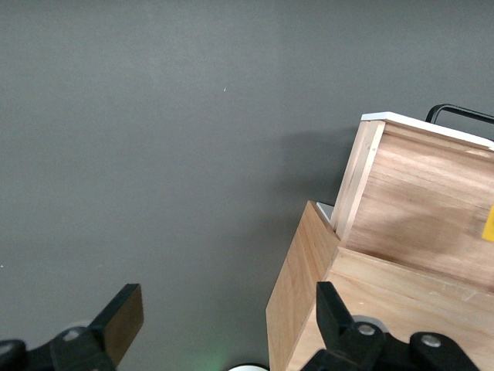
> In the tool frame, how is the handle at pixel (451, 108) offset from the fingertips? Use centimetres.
right: 27.8cm, up: 14.8cm, forward: 24.3cm
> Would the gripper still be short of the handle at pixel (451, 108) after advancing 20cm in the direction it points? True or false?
true
